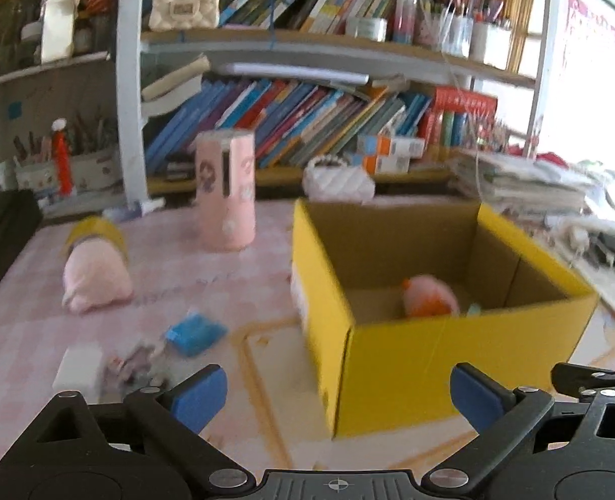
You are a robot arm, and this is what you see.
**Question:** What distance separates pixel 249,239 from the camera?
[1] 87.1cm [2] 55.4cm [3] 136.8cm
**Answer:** [2] 55.4cm

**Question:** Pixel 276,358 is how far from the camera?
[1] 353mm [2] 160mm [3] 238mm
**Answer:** [1] 353mm

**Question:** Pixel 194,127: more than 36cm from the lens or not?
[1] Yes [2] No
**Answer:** [1] Yes

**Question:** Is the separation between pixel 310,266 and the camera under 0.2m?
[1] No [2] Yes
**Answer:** [1] No

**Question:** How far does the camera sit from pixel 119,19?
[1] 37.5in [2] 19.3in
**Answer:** [2] 19.3in

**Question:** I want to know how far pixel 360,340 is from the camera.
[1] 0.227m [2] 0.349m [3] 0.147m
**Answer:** [1] 0.227m

